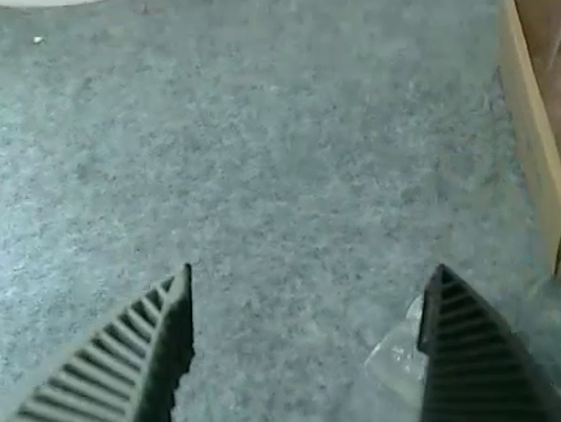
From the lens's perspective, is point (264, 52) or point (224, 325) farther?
point (264, 52)

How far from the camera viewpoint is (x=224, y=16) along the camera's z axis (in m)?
0.488

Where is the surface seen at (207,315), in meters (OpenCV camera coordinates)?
(-0.039, 0.056, 0.317)

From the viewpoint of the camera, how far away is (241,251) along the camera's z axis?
339 mm

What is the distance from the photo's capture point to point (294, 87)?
420 millimetres

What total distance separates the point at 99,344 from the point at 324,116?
31.6 cm

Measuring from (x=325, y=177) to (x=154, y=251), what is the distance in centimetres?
11.2

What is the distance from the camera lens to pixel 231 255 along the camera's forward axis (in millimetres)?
339

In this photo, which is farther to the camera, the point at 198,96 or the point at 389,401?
the point at 198,96

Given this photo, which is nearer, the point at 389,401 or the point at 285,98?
the point at 389,401

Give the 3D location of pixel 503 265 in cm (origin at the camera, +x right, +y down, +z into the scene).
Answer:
(10.9, 2.7, 30.0)

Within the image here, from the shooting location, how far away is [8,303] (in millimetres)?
359

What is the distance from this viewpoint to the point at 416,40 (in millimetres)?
425

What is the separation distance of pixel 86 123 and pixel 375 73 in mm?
217

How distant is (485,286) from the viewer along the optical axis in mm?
295

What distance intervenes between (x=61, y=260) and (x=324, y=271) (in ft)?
0.551

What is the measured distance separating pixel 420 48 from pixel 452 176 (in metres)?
0.121

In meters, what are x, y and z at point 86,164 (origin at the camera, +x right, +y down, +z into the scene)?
(-0.138, -0.033, 0.416)

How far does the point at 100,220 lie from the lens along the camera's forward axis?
0.380 meters

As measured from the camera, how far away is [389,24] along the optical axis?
0.442 metres

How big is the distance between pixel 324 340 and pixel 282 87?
200 mm
